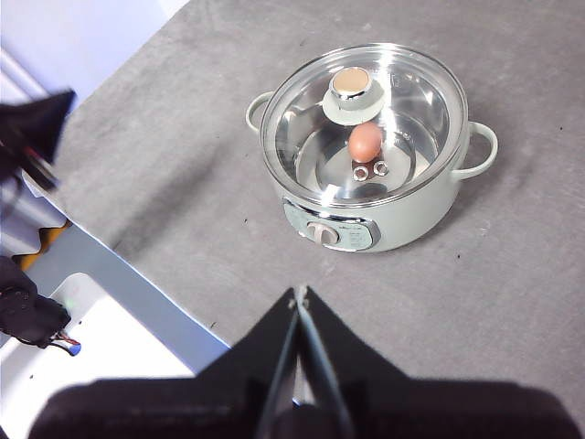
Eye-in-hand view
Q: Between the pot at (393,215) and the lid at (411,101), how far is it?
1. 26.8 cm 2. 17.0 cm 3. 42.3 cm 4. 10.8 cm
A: 2. 17.0 cm
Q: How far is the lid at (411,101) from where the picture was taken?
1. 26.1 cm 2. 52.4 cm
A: 2. 52.4 cm
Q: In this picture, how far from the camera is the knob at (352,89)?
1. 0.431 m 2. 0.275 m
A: 1. 0.431 m
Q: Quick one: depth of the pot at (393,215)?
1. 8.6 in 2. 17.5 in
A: 2. 17.5 in
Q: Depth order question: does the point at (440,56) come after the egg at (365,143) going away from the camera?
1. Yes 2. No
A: 1. Yes
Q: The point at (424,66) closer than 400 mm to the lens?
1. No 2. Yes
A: 1. No
